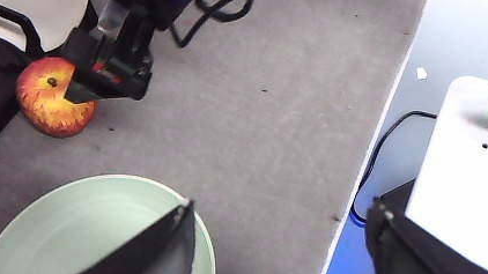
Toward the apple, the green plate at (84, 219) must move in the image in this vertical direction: up.
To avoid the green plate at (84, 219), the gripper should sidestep right.
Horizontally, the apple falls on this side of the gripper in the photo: left
